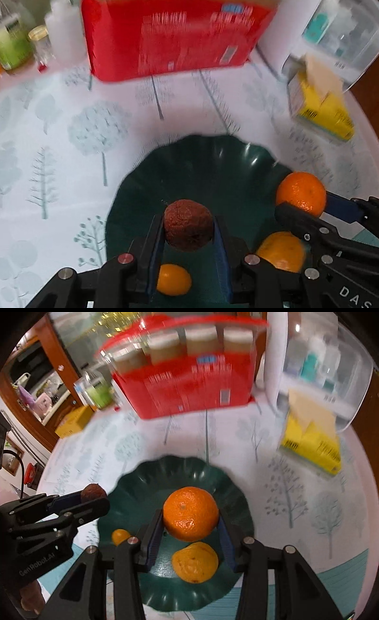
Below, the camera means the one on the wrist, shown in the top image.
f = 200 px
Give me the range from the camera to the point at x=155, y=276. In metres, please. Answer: About 0.071 m
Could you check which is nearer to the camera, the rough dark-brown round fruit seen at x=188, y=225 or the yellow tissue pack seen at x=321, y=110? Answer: The rough dark-brown round fruit
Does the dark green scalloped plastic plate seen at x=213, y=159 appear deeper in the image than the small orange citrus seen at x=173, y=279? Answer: Yes
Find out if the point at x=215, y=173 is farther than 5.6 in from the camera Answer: Yes
